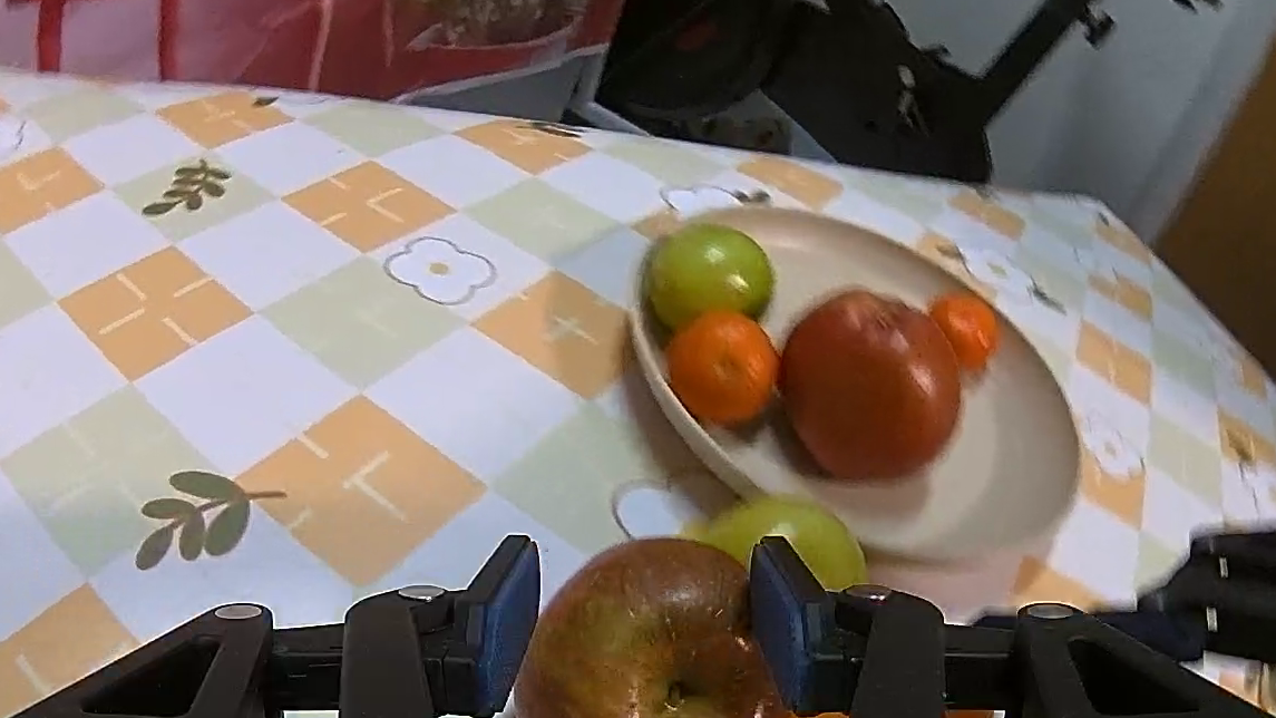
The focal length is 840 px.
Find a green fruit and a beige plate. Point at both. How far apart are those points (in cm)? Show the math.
Green fruit: at (708, 268), depth ~ 29.8 cm
Beige plate: at (999, 484), depth ~ 31.1 cm
Offset in the image plane ~ 14.6 cm
Depth offset = 31.1 - 29.8 = 1.3 cm
Total distance = sqrt(offset in the image plane**2 + depth offset**2) = sqrt(14.6**2 + 1.3**2) = 14.7 cm
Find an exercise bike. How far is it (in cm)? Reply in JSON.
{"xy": [713, 26], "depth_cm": 130.8}
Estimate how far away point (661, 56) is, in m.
1.379
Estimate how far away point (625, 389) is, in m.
0.302
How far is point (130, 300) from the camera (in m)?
0.262
